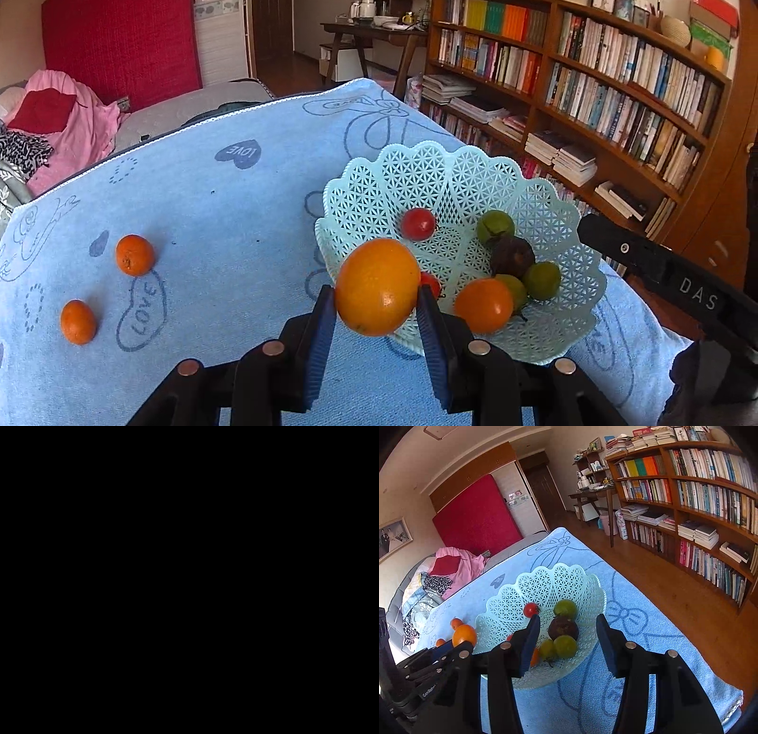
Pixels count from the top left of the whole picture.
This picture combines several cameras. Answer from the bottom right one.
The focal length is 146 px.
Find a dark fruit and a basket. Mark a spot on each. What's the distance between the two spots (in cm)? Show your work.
Dark fruit: pixel (563, 628), depth ≈ 18.1 cm
Basket: pixel (545, 580), depth ≈ 27.4 cm
Gap across the image ≈ 7.2 cm
Depth gap = 27.4 − 18.1 = 9.3 cm
Total distance = √(gap across the image² + depth gap²) = √(7.2² + 9.3²) = 11.8 cm
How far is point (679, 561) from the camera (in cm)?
107.2
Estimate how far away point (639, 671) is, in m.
0.055
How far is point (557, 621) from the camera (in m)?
0.190
